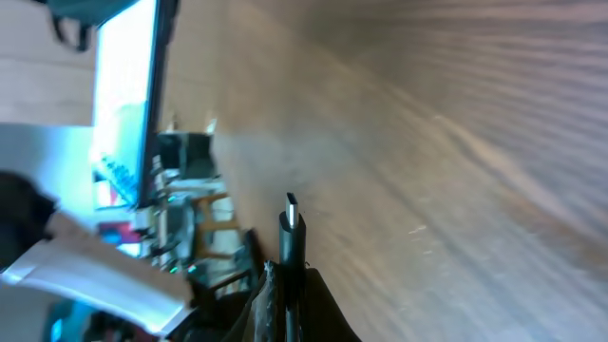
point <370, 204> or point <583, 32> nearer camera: point <583, 32>
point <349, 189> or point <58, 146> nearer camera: point <349, 189>
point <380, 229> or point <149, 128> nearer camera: point <149, 128>
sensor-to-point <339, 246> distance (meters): 0.346
